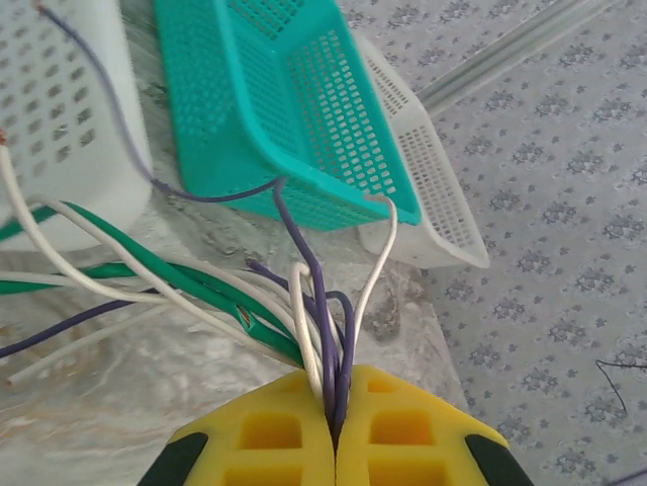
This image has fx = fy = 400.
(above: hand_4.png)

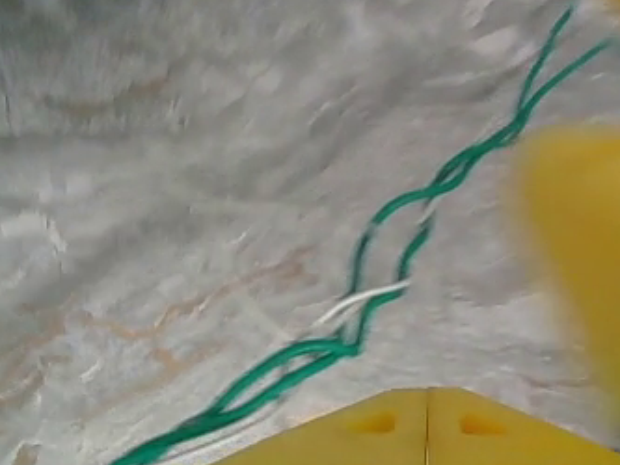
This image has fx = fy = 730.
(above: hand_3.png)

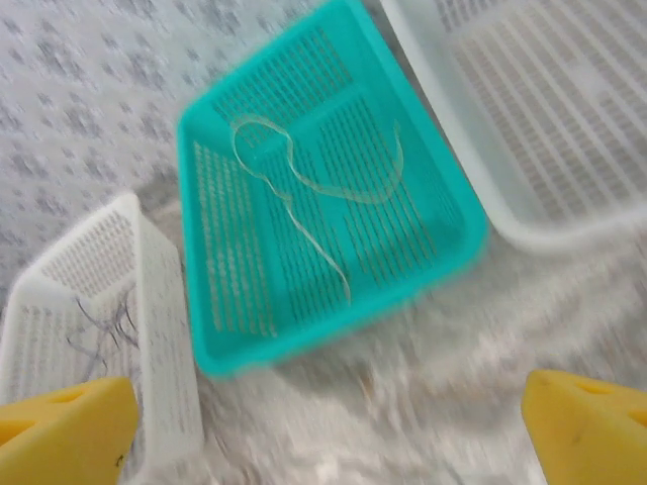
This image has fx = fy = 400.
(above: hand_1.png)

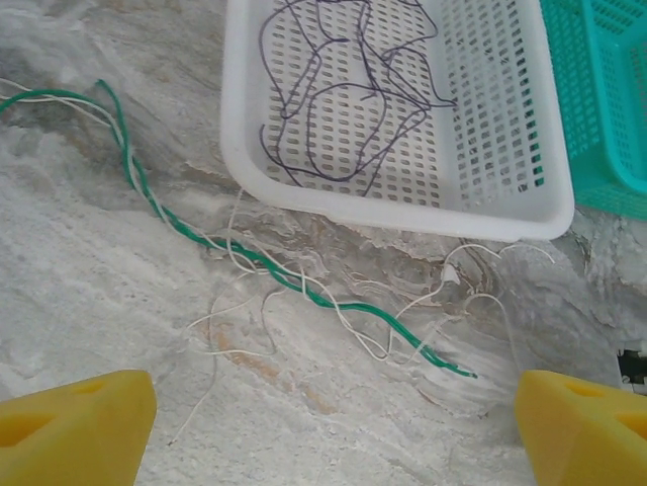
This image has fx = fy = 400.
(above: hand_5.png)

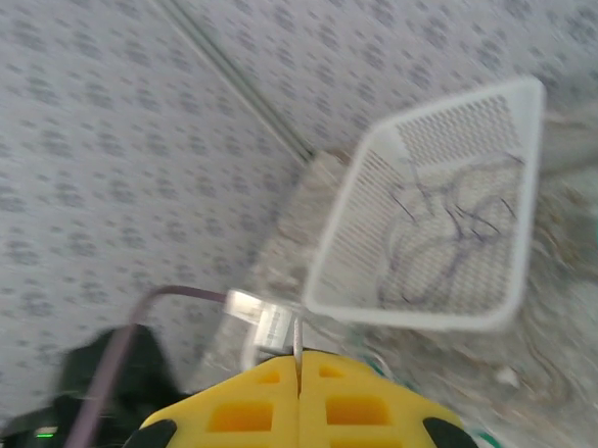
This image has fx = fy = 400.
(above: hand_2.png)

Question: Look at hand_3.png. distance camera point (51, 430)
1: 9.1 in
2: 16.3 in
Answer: 1

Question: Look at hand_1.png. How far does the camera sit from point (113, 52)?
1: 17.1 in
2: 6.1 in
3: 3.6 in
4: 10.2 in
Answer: 1

